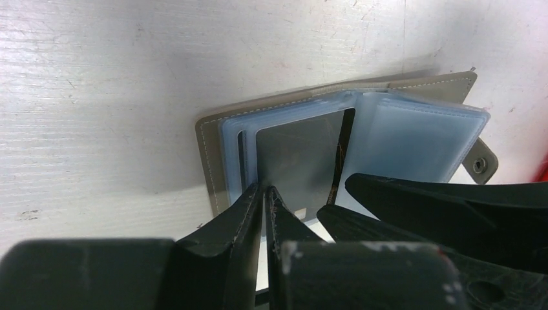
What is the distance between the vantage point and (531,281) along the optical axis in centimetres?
9.1

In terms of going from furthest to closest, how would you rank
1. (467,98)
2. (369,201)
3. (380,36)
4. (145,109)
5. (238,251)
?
(467,98), (369,201), (380,36), (145,109), (238,251)

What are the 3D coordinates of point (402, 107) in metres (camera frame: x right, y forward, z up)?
(0.063, 0.135, 0.025)

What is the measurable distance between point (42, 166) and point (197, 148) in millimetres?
61

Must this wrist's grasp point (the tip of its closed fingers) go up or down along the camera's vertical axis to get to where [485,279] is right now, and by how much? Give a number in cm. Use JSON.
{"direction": "down", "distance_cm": 2.6}

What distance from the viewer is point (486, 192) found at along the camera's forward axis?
0.130m

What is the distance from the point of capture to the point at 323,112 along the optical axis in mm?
140

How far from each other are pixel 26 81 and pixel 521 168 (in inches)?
18.05

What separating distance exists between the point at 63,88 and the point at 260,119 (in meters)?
0.076

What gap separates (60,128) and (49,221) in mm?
52

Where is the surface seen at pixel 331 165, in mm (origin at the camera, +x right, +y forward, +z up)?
(35, 163, -4)

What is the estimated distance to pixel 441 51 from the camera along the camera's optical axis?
0.158m

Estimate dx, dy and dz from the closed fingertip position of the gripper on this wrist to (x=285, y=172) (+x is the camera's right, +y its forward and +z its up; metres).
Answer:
(0.012, 0.004, 0.009)

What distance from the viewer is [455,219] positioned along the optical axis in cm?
13.5

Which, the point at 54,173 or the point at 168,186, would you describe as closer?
the point at 54,173

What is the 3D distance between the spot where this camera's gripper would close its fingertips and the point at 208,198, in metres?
0.033

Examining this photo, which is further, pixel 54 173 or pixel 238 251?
pixel 54 173

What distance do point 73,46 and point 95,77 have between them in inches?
0.46

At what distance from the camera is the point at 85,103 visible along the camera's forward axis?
0.102 m

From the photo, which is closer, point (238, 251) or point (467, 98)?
point (238, 251)

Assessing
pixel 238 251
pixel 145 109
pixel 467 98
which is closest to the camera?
pixel 238 251

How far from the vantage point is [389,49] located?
14.3cm

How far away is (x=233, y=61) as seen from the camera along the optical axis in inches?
4.51

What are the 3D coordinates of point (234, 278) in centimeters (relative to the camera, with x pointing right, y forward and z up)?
(-0.9, 6.4, -2.8)

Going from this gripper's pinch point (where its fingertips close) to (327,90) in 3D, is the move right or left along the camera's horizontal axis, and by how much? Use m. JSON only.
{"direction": "right", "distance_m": 0.033}

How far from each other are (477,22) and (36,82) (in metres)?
0.211

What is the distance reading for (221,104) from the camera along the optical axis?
12.5 cm
